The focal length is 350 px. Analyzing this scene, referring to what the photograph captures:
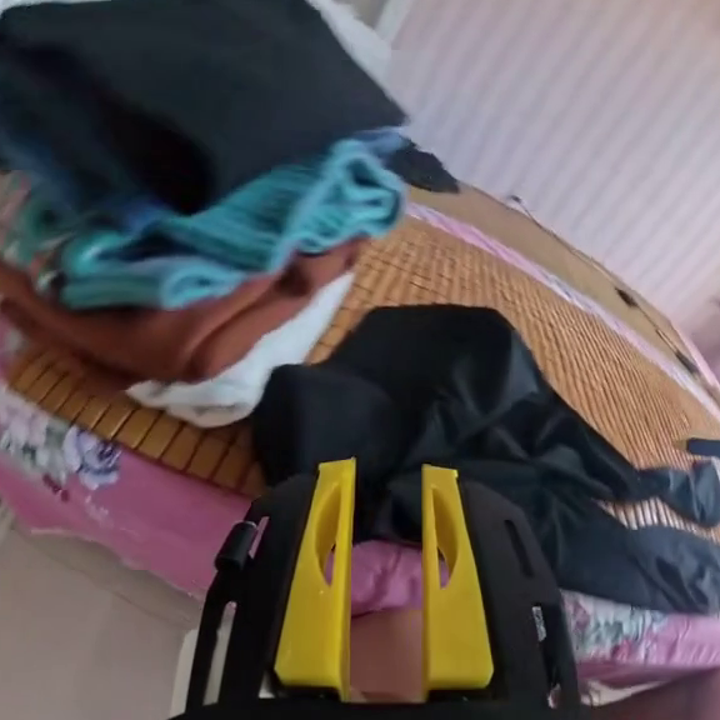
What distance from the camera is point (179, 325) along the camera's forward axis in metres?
0.190

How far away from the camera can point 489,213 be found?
1.664 m

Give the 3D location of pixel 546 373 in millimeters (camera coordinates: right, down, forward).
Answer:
(371, 10, 652)

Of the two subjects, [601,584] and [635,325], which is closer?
[601,584]

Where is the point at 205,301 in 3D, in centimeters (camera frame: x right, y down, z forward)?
(-9.2, -3.8, 20.7)

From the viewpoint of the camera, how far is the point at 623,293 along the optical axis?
1.672m

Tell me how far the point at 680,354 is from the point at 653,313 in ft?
1.872

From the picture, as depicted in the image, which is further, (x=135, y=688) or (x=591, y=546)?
(x=135, y=688)

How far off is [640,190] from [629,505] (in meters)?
2.353

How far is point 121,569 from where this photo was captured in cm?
65.9

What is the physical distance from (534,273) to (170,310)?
123.0 centimetres

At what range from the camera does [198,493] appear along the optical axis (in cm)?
29.6

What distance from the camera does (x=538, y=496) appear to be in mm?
356

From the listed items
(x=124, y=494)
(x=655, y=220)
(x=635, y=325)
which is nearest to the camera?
(x=124, y=494)

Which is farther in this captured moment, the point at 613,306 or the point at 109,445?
the point at 613,306

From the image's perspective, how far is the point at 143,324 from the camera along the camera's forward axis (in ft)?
0.620

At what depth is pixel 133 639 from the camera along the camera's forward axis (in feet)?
1.794

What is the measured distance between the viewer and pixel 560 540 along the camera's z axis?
12.99 inches

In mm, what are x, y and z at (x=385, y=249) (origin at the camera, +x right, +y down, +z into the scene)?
(54, -256, 812)

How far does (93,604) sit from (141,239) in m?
0.884

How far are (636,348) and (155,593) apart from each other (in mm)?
1726

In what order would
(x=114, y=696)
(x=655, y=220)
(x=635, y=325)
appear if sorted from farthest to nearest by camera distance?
(x=655, y=220) > (x=635, y=325) > (x=114, y=696)

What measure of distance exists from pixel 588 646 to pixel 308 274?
1.703 ft
